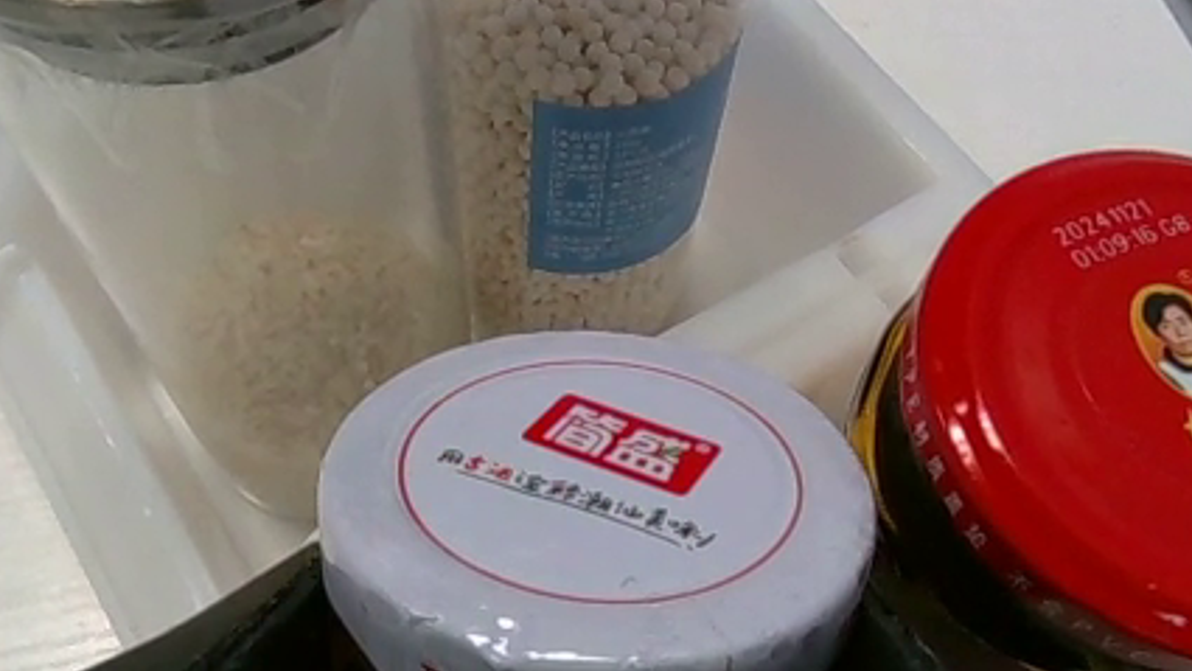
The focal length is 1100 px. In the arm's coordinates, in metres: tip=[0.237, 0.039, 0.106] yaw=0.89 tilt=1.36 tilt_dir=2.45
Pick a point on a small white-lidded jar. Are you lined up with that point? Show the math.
Small white-lidded jar: pixel (593, 503)
Going straight down, the gripper lands at: (588, 574)
Gap right in the picture ~ -0.001 m
Gap up in the picture ~ -0.006 m (measured in the arm's xy plane; from this camera angle, the point appears above the landing spot)
Picture right, in the arm's axes = (cos(yaw), sin(yaw)) = (cos(0.89), sin(0.89)) = (0.629, 0.777)
Picture up, in the arm's axes = (-sin(yaw), cos(yaw)) = (-0.777, 0.629)
Move = gap right * picture right + gap up * picture up = -0.001 * (0.629, 0.777) + (-0.006) * (-0.777, 0.629) = (0.004, -0.005) m
Target = tip + move = (0.237, 0.039) + (0.004, -0.005) = (0.241, 0.034) m
Length of the move = sqrt(0.004**2 + (-0.005)**2) = 0.006 m
Lined up (within 0.02 m)? 0.006 < 0.02, so yes
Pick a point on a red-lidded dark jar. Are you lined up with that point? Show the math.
Red-lidded dark jar: pixel (1182, 408)
Going straight down, the gripper lands at: (588, 574)
Gap right in the picture ~ 0.064 m
Gap up in the picture ~ 0.005 m
Picture right, in the arm's axes = (cos(yaw), sin(yaw)) = (cos(0.89), sin(0.89)) = (0.629, 0.777)
Picture up, in the arm's axes = (-sin(yaw), cos(yaw)) = (-0.777, 0.629)
Move = gap right * picture right + gap up * picture up = 0.064 * (0.629, 0.777) + 0.005 * (-0.777, 0.629) = (0.036, 0.053) m
Target = tip + move = (0.237, 0.039) + (0.036, 0.053) = (0.273, 0.092) m
Length of the move = sqrt(0.036**2 + 0.053**2) = 0.064 m
Lined up (within 0.02 m)? 0.064 >= 0.02, so no
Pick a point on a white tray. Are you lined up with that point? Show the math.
White tray: pixel (837, 105)
Going straight down, the gripper lands at: (588, 574)
Gap right in the picture ~ 0.069 m
Gap up in the picture ~ 0.179 m
Picture right, in the arm's axes = (cos(yaw), sin(yaw)) = (cos(0.89), sin(0.89)) = (0.629, 0.777)
Picture up, in the arm's axes = (-sin(yaw), cos(yaw)) = (-0.777, 0.629)
Move = gap right * picture right + gap up * picture up = 0.069 * (0.629, 0.777) + 0.179 * (-0.777, 0.629) = (-0.096, 0.166) m
Target = tip + move = (0.237, 0.039) + (-0.096, 0.166) = (0.141, 0.205) m
Length of the move = sqrt((-0.096)**2 + 0.166**2) = 0.192 m
Lined up (within 0.02 m)? 0.192 >= 0.02, so no
